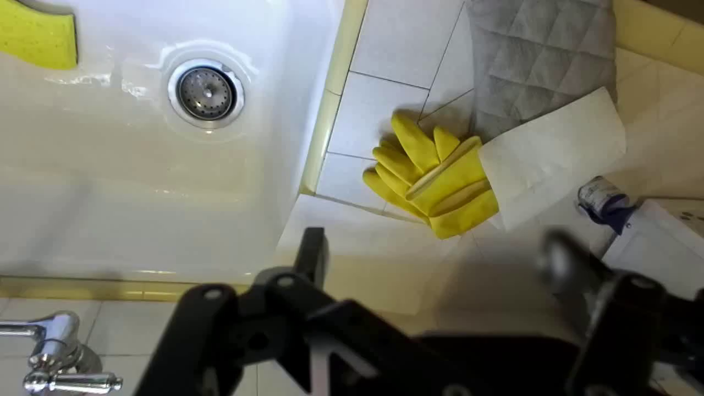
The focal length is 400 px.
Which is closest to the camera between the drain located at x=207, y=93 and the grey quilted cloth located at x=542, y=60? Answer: grey quilted cloth
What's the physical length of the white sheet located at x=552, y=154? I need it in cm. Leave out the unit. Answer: 18.7
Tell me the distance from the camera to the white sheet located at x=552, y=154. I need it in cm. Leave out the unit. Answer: 53.0
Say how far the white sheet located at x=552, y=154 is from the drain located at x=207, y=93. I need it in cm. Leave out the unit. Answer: 51.3
